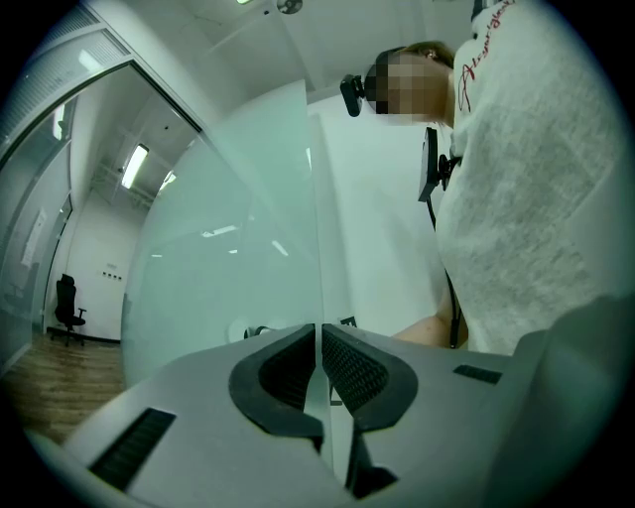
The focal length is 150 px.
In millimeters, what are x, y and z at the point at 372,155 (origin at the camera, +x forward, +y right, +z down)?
(512, 221, -389)

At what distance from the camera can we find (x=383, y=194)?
44.6 centimetres

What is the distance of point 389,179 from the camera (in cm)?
45.6

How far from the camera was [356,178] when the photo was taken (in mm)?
496

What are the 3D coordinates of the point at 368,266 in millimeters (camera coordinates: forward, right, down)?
(390, 139, 35)

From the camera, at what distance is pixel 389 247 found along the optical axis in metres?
0.39

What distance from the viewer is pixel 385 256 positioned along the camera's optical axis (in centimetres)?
38.6

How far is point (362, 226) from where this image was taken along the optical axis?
0.43 metres

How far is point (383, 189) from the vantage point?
45.3 centimetres

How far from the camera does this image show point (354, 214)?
0.45 metres

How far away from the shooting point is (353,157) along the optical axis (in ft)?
1.75
